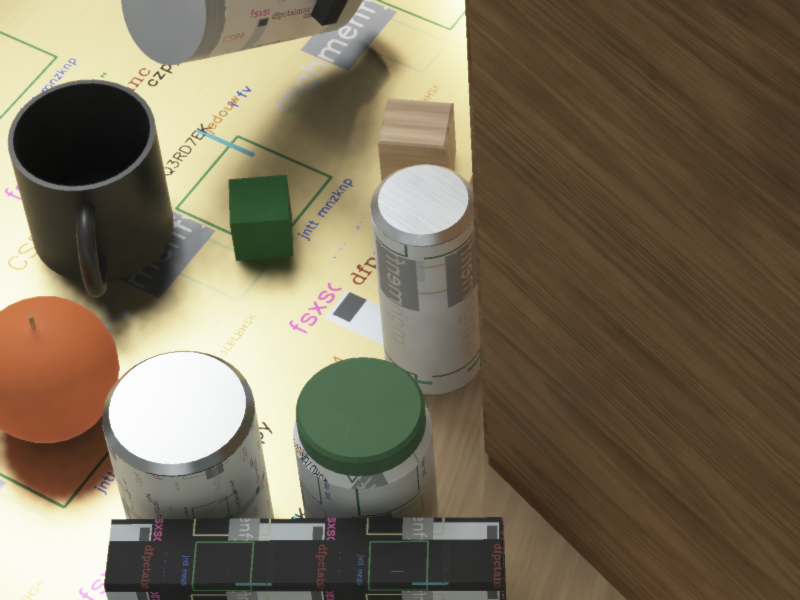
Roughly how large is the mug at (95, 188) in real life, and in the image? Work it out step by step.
True size ~ 11.2 cm
Edges: (67, 82), (119, 278)
Size in pixels = sqrt((119 - 67)**2 + (278 - 82)**2) = 203 px
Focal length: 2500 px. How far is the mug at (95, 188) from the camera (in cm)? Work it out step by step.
Distance from the camera = focal length * true size / size in pixels = 2500 * 11.2 / 203 = 137.9 cm
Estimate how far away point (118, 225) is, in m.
1.361
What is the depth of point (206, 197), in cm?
142.8
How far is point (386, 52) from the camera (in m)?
1.491
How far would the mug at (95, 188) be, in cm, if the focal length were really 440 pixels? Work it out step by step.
Distance from the camera = focal length * true size / size in pixels = 440 * 11.2 / 203 = 24.3 cm
